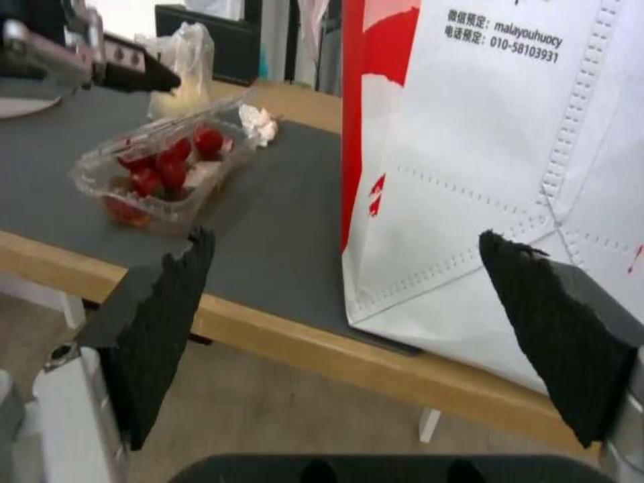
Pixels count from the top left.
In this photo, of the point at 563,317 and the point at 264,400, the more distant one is the point at 264,400.
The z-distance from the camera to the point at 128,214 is 29 cm.
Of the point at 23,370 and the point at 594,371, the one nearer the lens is the point at 594,371.
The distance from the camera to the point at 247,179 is 40 cm.
